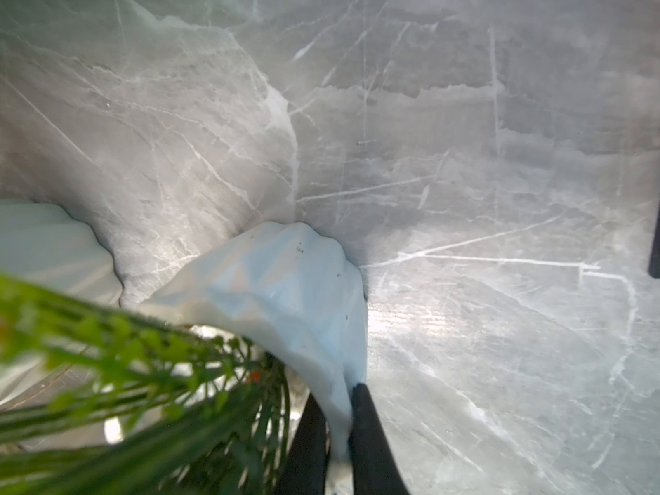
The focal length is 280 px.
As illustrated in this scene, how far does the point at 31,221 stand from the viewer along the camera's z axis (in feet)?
0.49

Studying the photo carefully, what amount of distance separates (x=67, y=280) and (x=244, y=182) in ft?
0.33

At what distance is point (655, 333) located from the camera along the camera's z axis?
0.459 ft

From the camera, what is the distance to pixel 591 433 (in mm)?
161

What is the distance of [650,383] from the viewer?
0.15m

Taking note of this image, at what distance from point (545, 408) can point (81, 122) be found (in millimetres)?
303

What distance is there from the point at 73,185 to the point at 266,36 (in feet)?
0.45

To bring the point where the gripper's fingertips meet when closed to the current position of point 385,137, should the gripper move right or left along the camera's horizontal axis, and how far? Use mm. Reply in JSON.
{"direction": "right", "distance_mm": 22}

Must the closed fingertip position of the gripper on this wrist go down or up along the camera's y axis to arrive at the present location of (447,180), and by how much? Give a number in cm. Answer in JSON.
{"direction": "up", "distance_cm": 8.0}

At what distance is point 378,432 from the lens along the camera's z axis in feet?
0.24

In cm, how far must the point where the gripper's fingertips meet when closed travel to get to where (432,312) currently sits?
8.1

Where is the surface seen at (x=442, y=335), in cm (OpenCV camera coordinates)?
(6.5, 4.7, 15.8)

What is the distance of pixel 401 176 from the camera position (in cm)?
13.7

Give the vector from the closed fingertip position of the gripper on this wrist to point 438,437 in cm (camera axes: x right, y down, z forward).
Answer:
(6.6, 6.4, 8.2)

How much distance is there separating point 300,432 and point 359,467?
0.02 m

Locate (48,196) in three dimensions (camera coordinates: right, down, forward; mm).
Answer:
(-165, -28, 170)

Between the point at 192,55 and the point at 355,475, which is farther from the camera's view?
the point at 192,55

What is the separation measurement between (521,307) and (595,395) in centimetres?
6.9

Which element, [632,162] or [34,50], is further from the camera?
[34,50]

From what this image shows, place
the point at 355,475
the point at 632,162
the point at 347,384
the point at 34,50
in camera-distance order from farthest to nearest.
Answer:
the point at 34,50 → the point at 632,162 → the point at 347,384 → the point at 355,475

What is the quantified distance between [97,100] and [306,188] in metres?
0.12

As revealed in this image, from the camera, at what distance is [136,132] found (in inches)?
5.94

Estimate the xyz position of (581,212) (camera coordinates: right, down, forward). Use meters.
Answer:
(0.122, -0.016, 0.129)

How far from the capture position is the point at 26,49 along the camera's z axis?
0.15 metres

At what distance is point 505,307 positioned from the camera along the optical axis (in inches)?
5.82

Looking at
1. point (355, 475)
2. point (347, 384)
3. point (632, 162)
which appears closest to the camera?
point (355, 475)

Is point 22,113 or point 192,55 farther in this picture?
point 22,113
